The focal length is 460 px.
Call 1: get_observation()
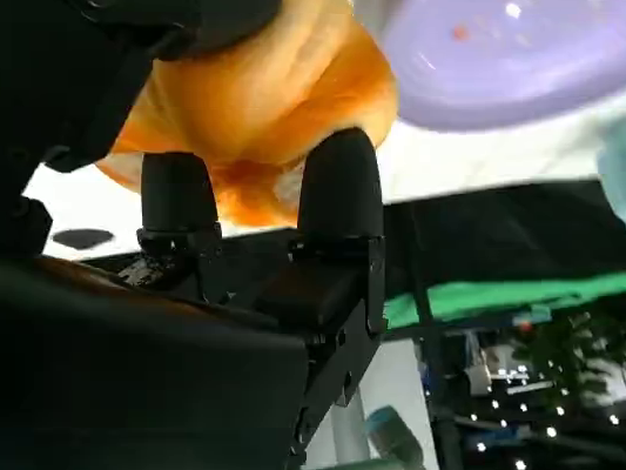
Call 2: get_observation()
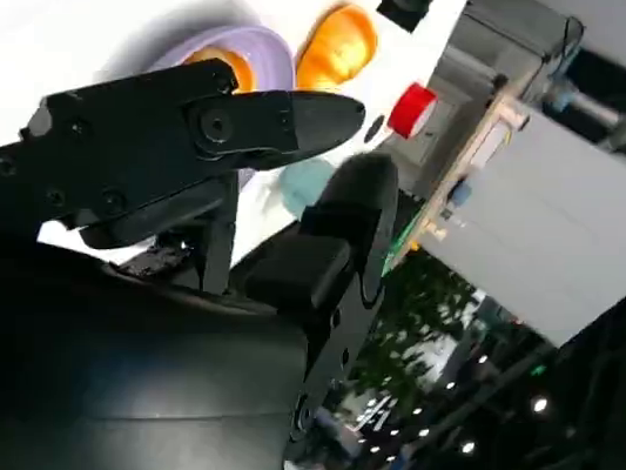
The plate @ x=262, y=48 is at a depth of 34.7 centimeters.
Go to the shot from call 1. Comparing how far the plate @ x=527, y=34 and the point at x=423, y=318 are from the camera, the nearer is the plate @ x=527, y=34.
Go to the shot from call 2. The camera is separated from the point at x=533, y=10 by 222.6 centimeters.
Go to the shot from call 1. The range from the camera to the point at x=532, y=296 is 89.5 centimeters.
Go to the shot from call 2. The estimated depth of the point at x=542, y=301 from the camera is 247.9 centimeters.
